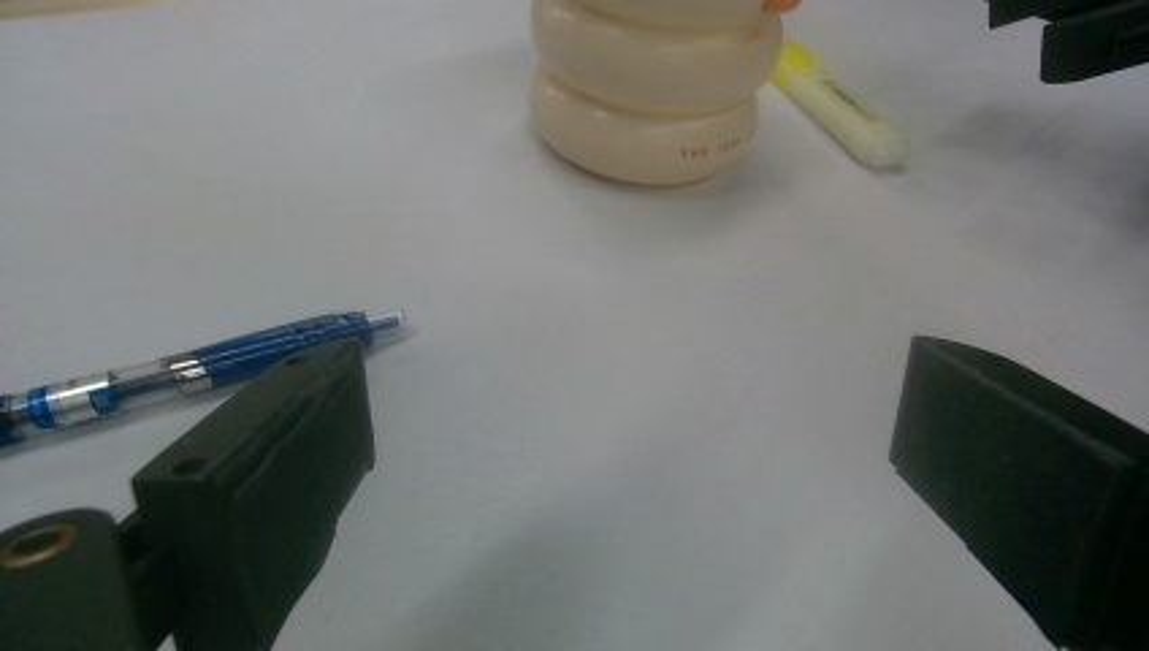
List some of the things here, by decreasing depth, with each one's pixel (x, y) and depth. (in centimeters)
1. yellow highlighter: [865, 134]; 27.9 cm
2. blue pen: [231, 362]; 16.1 cm

